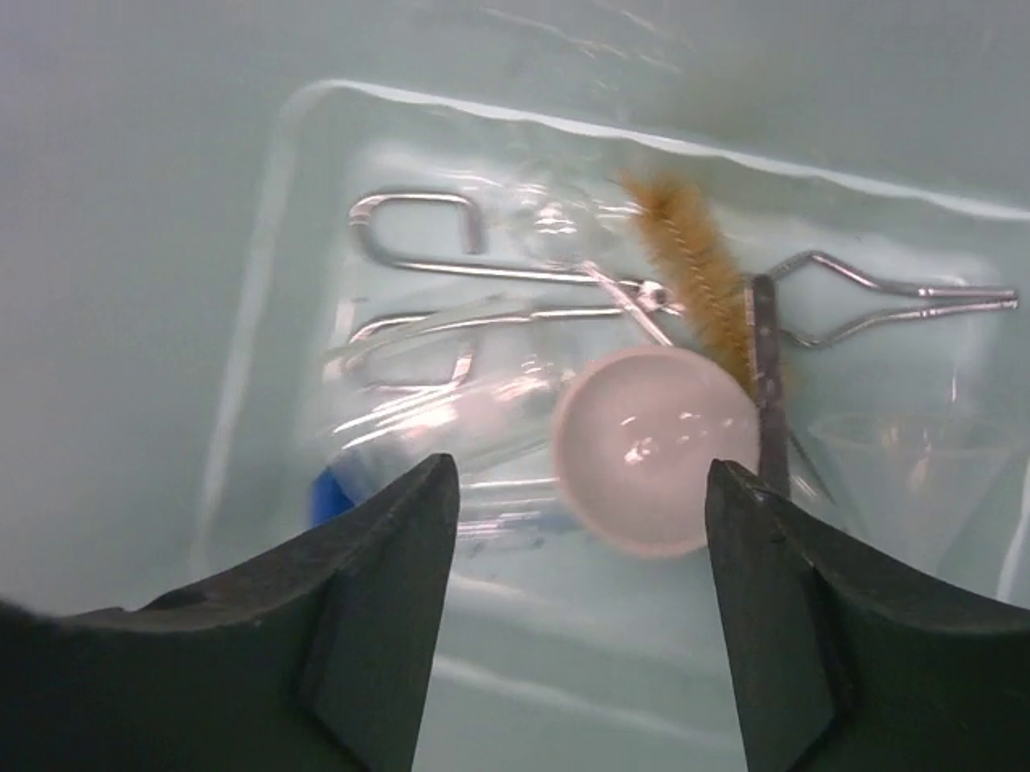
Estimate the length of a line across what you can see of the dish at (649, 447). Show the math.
Real size ≈ 7.5 cm
Opposite edges: (591, 529), (710, 361)
Size in the image = √((710 − 591)² + (529 − 361)²) = 206 px
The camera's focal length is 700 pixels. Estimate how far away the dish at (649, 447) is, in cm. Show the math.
Distance = focal length × real size / size in the image = 700 × 7.5 / 206 = 25.5 cm
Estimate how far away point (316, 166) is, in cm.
26.8
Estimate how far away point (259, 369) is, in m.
0.272
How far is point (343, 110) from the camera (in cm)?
26.8
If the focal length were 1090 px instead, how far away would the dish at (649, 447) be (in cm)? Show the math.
Distance = focal length × real size / size in the image = 1090 × 7.5 / 206 = 39.7 cm
